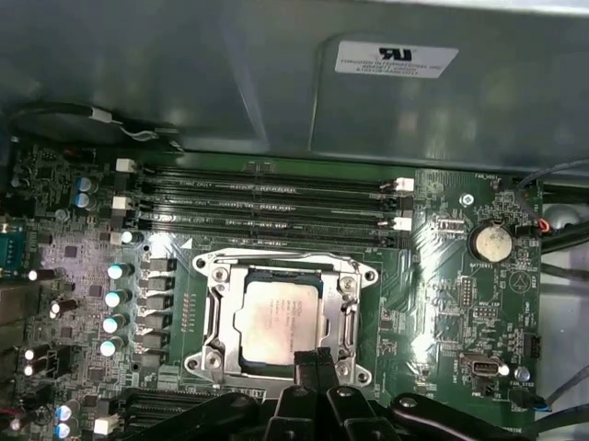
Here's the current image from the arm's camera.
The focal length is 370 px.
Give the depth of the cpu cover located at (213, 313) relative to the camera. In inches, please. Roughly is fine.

approximately 8 inches

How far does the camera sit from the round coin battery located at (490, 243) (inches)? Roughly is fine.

approximately 8 inches

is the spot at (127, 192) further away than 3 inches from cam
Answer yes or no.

yes

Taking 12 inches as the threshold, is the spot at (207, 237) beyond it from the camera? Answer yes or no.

no

